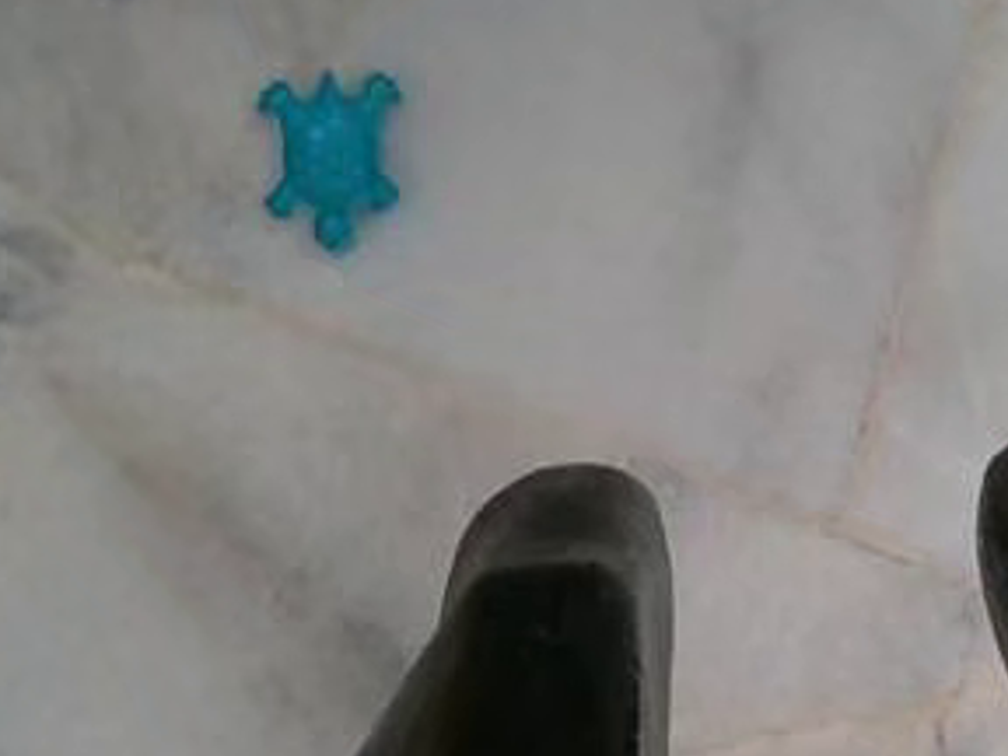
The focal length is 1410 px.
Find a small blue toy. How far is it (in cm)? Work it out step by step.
Pixel: (334, 131)
Opposite edges: (329, 75), (329, 253)
Apparent span = 253 - 75 = 178 px
Physical span ~ 9.2 cm
Depth = focal length * physical span / apparent span = 1410 * 9.2 / 178 = 72.9 cm
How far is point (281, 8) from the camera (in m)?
0.724
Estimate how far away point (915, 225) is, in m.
0.683
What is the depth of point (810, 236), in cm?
68.6
